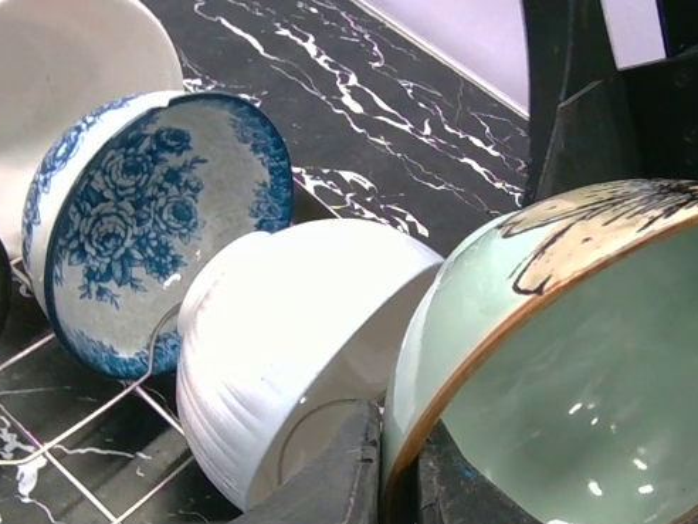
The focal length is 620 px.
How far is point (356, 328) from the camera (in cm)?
17.6
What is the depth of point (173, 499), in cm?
27.4
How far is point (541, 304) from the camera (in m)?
0.095
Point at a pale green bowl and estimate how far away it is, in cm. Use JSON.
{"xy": [617, 354], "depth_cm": 17.2}
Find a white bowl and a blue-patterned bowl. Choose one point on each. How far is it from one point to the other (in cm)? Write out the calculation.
White bowl: pixel (305, 297), depth ≈ 18.5 cm
Blue-patterned bowl: pixel (162, 181), depth ≈ 26.9 cm
Gap across the image ≈ 9.7 cm
Depth gap = 26.9 - 18.5 = 8.4 cm
Distance = √(gap across the image² + depth gap²) = √(9.7² + 8.4²) = 12.8 cm
